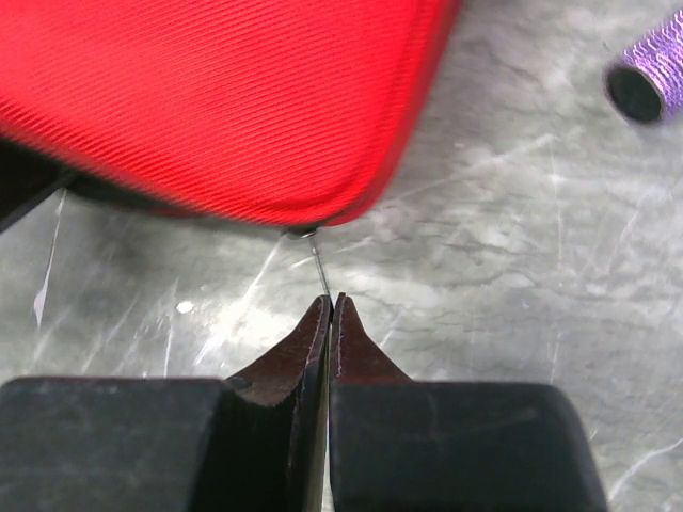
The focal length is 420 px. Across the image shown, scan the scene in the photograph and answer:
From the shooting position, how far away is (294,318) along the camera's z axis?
227 mm

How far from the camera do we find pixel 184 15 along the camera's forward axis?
111 mm

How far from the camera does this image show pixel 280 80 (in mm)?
115

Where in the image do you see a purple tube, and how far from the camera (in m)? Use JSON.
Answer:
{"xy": [653, 73], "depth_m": 0.175}

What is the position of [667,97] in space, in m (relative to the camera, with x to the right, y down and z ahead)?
(0.134, -0.066, 0.175)

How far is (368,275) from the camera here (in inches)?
8.76

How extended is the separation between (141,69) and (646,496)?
29.0cm

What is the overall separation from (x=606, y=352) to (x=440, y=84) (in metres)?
0.16

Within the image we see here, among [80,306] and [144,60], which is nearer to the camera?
[144,60]

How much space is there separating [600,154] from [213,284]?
0.21m

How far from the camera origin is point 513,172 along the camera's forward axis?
0.21 m

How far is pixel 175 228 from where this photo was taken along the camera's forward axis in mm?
231

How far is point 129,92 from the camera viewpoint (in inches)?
4.48

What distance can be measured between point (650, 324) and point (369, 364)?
0.637 ft

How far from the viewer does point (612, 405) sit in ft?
0.70

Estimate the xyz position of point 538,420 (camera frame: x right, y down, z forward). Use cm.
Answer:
(1.4, 1.3, 3.2)

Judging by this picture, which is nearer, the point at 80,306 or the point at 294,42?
the point at 294,42

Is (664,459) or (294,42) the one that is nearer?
(294,42)
